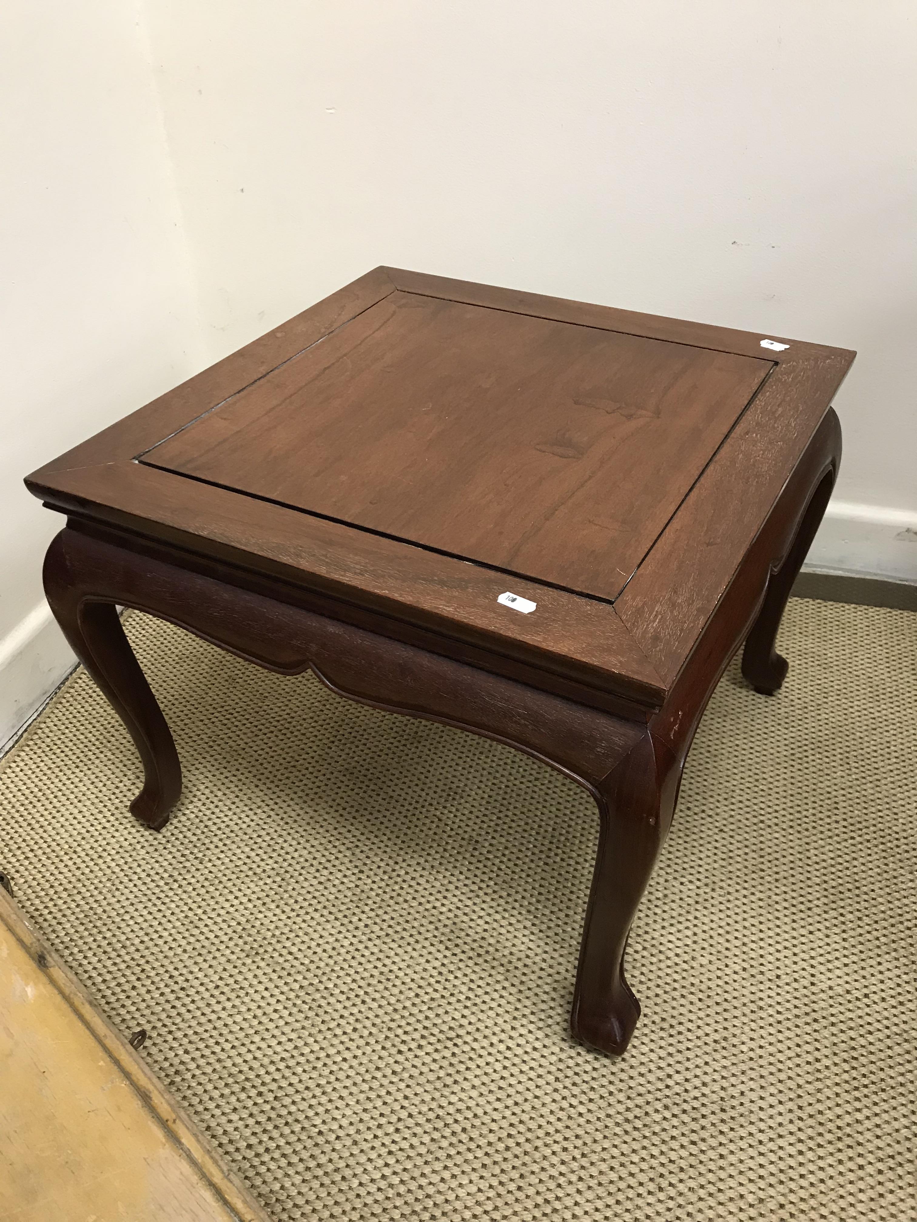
Which is nearest the camera out of the rear table leg at (777, 600) and the point at (292, 539)? Tell me briefly.
Answer: The point at (292, 539), I think.
what's the real distance the rear table leg at (777, 600) to the cabriole leg at (115, 675)
Answer in a sentence.
Answer: I'd say 0.75m.
Has the cabriole leg at (115, 675) got more than 0.8m of space between it and the camera? Answer yes or no.
Answer: yes
More than 2.1m between the camera and the point at (910, 928)? Answer yes or no.
Answer: no
For this image, determine the depth of the point at (916, 115). Tell me briefly.
Answer: 1.50m or so.
how far away is the point at (916, 115) from the point at (292, 539)
Tell me briefly.
Answer: About 0.91m apart.
Less than 0.9m between the lens and the point at (141, 896)? Answer yes or no.
Answer: no
